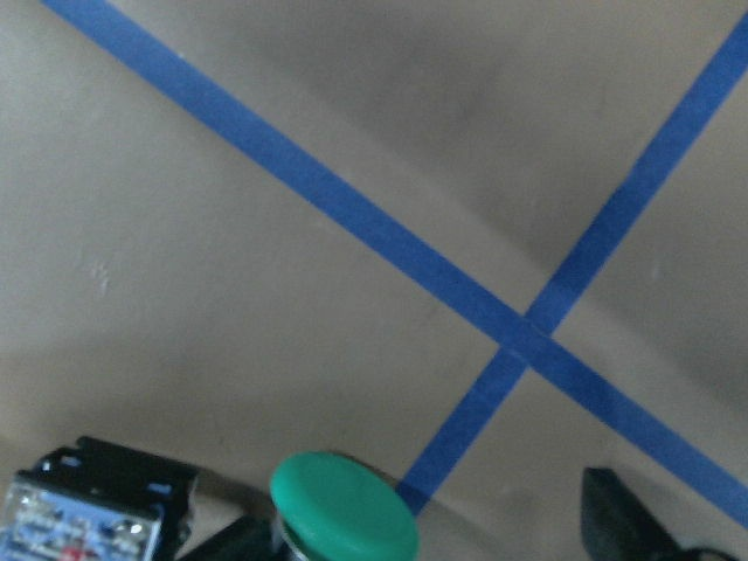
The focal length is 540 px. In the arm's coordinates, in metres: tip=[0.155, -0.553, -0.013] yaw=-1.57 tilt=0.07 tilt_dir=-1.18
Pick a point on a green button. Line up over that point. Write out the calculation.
Green button: at (344, 514)
Where the gripper would land: (418, 476)
Offset right in the image: about -0.022 m
Offset up in the image: about 0.004 m
Image right, in the arm's axes = (cos(yaw), sin(yaw)) = (cos(-1.57), sin(-1.57)) = (0.001, -1.000)
Image up, in the arm's axes = (-sin(yaw), cos(yaw)) = (1.000, 0.001)
Move = offset right * image right + offset up * image up = -0.022 * (0.001, -1.000) + 0.004 * (1.000, 0.001) = (0.004, 0.022) m
Goal = tip + move = (0.155, -0.553) + (0.004, 0.022) = (0.159, -0.531) m
Distance to move = sqrt(0.004^2 + 0.022^2) = 0.022 m
Lined up before the move (within 0.02 m)? 0.022 >= 0.02, so no
